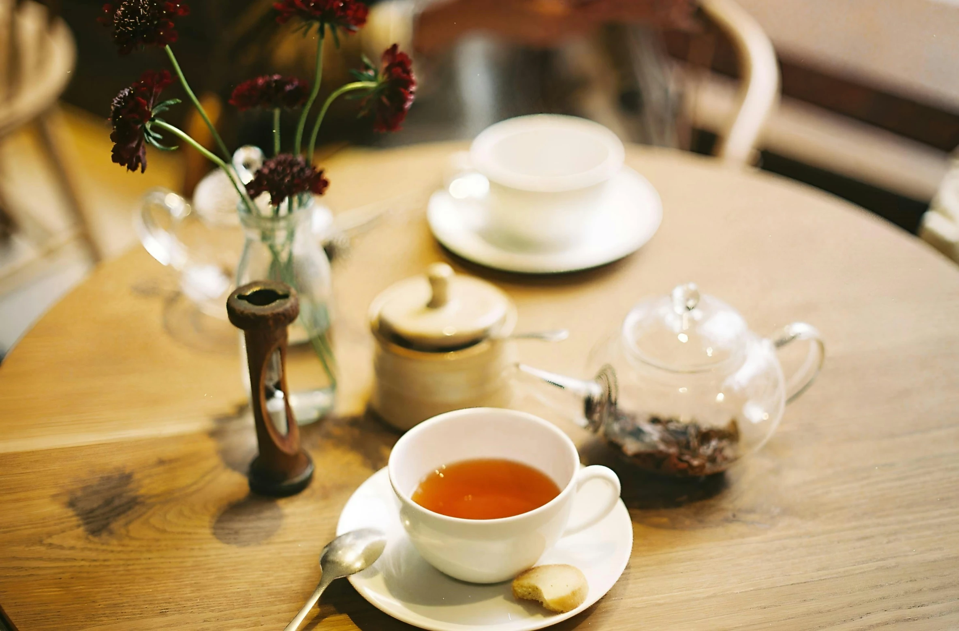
**Question:** Estimate the clear glass bottle vase at x=314, y=288's real width, not how big it looks in the image. Measure in cm. Digits only.
**Answer:** 6.1

**Question:** Estimate the white teacup at x=492, y=534's real width, not how big it looks in the image. Measure in cm. Digits only.
**Answer:** 11.6

**Question:** Estimate the ceramic sugar bowl at x=440, y=347's real width, not how big it looks in the image. Measure in cm. Digits only.
**Answer:** 9.9

**Question:** Looking at this photo, is the white teacup at x=492, y=534 or the ceramic sugar bowl at x=440, y=347 farther from where the picture was taken?
**Answer:** ceramic sugar bowl

**Question:** The length of the glass teapot at x=690, y=383 is what in cm? Digits only.
**Answer:** 16.9

**Question:** How long would the white saucer at x=472, y=600 be if I held it up to a ruler in cm? Digits only.
**Answer:** 13.8

